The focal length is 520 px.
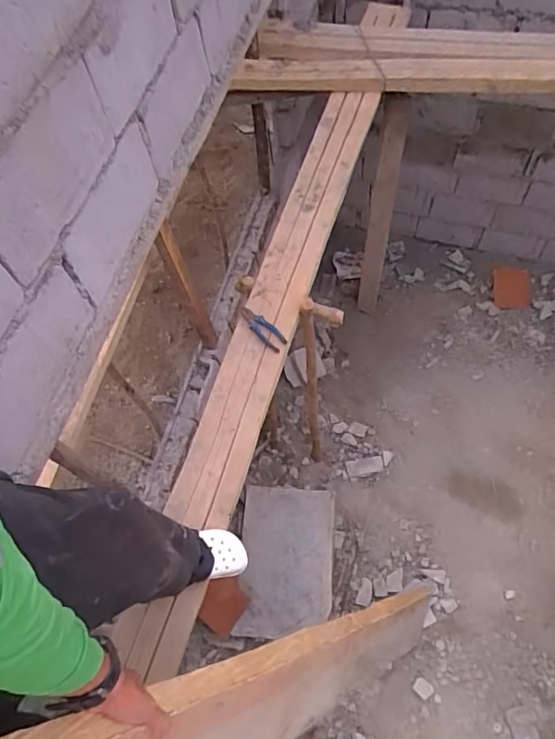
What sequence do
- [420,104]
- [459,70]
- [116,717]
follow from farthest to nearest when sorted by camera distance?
[420,104] > [459,70] > [116,717]

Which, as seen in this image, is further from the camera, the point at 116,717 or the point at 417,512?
the point at 417,512

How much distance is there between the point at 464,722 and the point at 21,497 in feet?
7.65

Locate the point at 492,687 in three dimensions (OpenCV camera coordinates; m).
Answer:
(0.948, 1.405, 2.234)

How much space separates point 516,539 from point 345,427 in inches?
40.51

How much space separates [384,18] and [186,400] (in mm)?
1651

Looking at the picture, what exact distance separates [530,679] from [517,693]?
0.09m

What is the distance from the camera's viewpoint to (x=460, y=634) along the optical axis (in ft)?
7.76

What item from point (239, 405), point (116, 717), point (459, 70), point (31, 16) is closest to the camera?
point (116, 717)

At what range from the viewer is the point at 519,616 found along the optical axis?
2.36m

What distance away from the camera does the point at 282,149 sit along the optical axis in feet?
8.71

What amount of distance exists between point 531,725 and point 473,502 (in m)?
0.95

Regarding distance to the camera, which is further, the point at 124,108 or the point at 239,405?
the point at 239,405

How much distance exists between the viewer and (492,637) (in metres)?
2.34

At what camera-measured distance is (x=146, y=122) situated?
123.5 cm

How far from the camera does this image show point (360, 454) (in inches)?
112.17

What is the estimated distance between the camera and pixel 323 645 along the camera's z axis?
114.9 cm

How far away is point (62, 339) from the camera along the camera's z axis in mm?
1087

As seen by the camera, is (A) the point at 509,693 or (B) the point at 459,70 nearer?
(B) the point at 459,70

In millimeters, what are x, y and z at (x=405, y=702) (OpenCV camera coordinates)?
(560, 1458, 2219)

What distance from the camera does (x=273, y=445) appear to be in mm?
2868

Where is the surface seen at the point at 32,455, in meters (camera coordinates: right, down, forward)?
(-0.491, 0.174, 1.041)

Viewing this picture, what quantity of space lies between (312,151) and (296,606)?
1954mm
